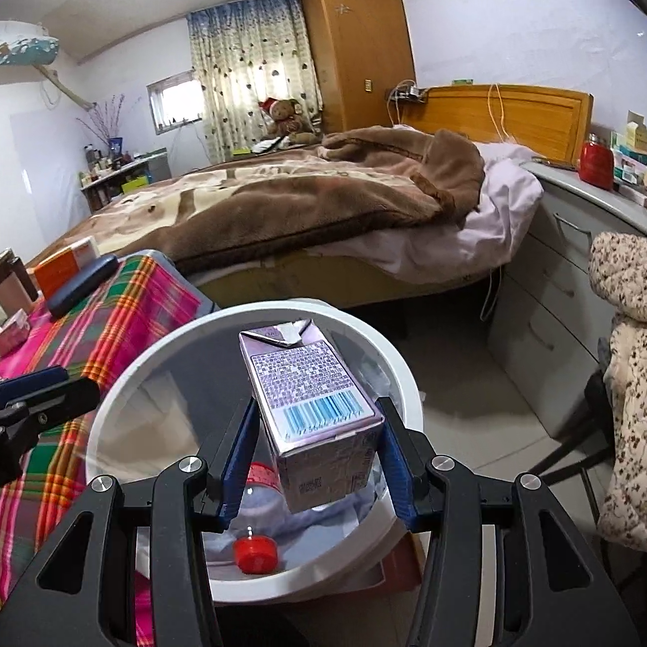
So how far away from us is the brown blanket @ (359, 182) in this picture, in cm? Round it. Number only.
59
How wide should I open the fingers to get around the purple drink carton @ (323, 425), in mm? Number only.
36
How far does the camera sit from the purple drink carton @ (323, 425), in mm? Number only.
93
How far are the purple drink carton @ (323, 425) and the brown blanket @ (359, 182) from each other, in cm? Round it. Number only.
61
